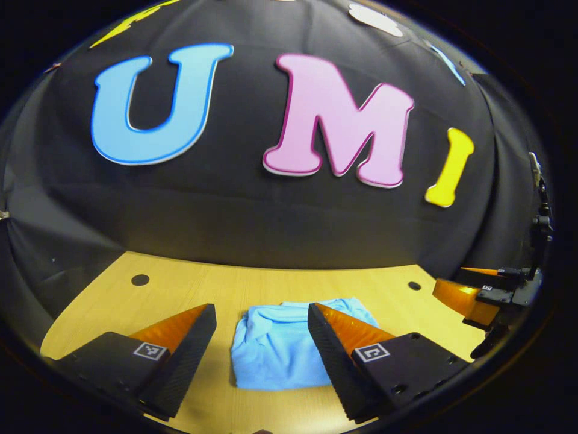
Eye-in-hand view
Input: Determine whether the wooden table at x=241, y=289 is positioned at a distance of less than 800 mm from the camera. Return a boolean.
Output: True
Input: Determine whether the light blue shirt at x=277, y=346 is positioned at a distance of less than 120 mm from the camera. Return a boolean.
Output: False
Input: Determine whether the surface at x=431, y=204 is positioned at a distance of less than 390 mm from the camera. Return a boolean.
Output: False
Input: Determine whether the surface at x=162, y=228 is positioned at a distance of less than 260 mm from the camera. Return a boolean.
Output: False
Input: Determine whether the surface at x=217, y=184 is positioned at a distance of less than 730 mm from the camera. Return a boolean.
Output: True
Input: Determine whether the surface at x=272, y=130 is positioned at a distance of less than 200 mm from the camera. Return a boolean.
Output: False
